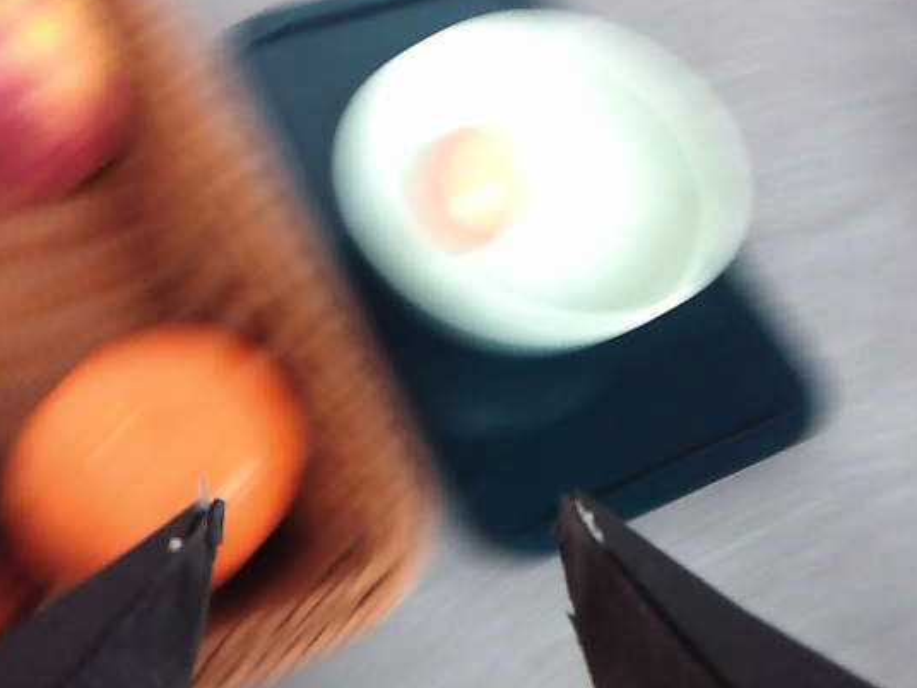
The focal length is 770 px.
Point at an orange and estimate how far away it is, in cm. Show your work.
Position in the image: (177, 411)
Edge pixels: (11, 455), (305, 455)
Apparent size = 305 - 11 = 294 px
Real size ≈ 8.3 cm
Distance from the camera = focal length * real size / apparent size = 770 * 8.3 / 294 = 21.7 cm
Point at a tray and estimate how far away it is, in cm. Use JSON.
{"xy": [640, 418], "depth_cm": 30.9}
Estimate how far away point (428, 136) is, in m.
0.317
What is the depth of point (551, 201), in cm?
34.3
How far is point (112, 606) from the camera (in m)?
0.092
